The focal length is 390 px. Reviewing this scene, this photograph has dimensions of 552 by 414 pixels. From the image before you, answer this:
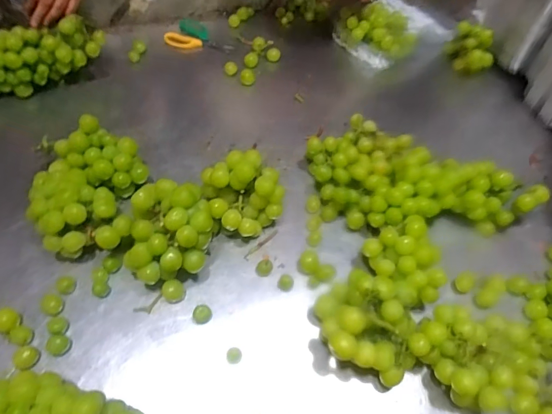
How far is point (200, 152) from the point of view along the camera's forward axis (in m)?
0.67

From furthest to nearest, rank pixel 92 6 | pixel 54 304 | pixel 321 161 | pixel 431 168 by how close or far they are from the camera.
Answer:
pixel 92 6, pixel 321 161, pixel 431 168, pixel 54 304

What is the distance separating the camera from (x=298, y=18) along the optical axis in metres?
0.90

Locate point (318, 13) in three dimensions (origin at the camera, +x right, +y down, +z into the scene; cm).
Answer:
(10.0, -45.0, 90.5)

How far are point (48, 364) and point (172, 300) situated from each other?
0.16 meters

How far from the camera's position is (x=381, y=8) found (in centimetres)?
84.4

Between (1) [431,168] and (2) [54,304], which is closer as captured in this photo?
(2) [54,304]

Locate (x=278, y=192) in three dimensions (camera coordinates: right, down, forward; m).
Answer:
(0.003, -0.021, 0.558)

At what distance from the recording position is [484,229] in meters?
0.60

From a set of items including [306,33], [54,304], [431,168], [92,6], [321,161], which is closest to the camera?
[54,304]

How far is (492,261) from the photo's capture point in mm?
605

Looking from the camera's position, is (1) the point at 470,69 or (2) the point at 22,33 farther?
(1) the point at 470,69

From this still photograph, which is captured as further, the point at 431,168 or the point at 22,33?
the point at 22,33

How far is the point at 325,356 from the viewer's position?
1.635 feet

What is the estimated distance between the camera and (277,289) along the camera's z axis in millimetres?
538

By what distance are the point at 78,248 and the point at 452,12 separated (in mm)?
1125

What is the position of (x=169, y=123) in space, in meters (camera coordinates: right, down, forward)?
(-0.229, -0.180, 0.837)

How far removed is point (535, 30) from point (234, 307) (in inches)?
31.32

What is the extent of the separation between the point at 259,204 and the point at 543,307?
1.330 ft

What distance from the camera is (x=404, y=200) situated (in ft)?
1.80

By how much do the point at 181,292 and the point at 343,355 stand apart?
0.747ft

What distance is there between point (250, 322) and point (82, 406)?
21.4 centimetres

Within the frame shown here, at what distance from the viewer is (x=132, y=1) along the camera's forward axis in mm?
816
